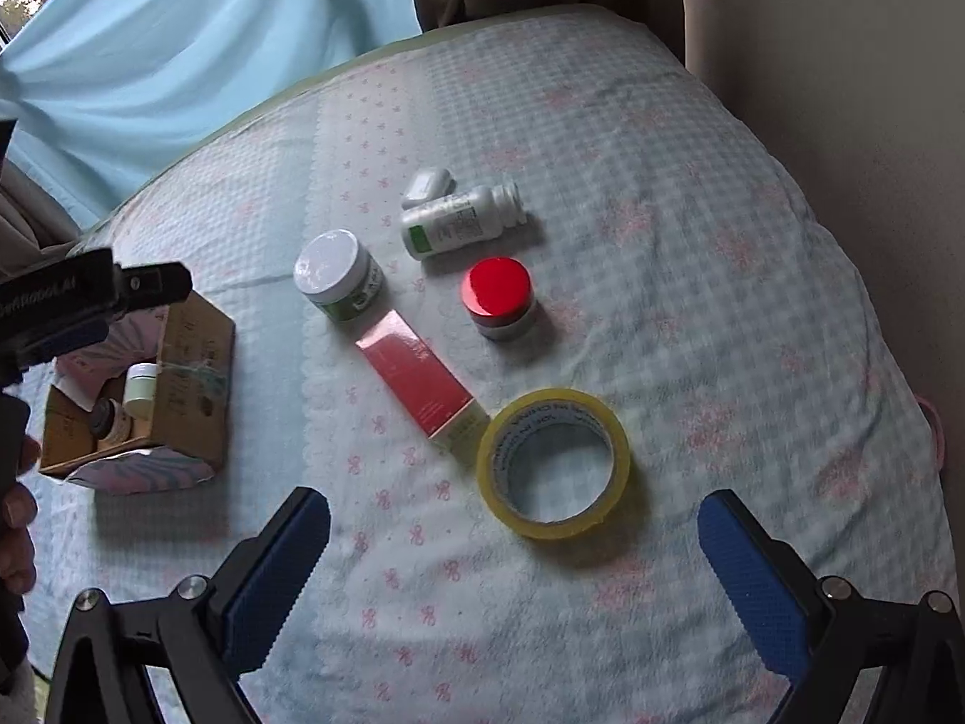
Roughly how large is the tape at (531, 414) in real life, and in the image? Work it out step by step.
True size ≈ 9.4 cm
Endpoints: (484, 498), (623, 428)
Size in pixels = √((623 − 484)² + (498 − 428)²) = 156 px
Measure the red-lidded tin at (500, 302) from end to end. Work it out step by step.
True size ≈ 6.2 cm
Endpoints: (486, 259), (512, 337)
Size in pixels = √((512 − 486)² + (337 − 259)²) = 82 px
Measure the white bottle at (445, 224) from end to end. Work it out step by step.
True size ≈ 10.5 cm
Endpoints: (402, 238), (521, 201)
Size in pixels = √((521 − 402)² + (238 − 201)²) = 125 px
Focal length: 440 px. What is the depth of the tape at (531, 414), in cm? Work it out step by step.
Distance = focal length × true size ÷ size in pixels = 440 × 9.4 ÷ 156 = 26.5 cm
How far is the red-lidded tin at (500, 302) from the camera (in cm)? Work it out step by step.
Distance = focal length × true size ÷ size in pixels = 440 × 6.2 ÷ 82 = 33.3 cm
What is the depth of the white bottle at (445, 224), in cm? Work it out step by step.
Distance = focal length × true size ÷ size in pixels = 440 × 10.5 ÷ 125 = 37.0 cm
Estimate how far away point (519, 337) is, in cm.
34.0
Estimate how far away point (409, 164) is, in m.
0.44
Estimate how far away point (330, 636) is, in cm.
26.8
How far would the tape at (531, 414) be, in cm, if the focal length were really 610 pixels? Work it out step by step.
Distance = focal length × true size ÷ size in pixels = 610 × 9.4 ÷ 156 = 36.8 cm
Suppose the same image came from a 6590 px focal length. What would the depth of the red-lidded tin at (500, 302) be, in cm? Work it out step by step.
Distance = focal length × true size ÷ size in pixels = 6590 × 6.2 ÷ 82 = 498.3 cm
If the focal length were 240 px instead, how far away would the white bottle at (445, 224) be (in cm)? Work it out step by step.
Distance = focal length × true size ÷ size in pixels = 240 × 10.5 ÷ 125 = 20.2 cm
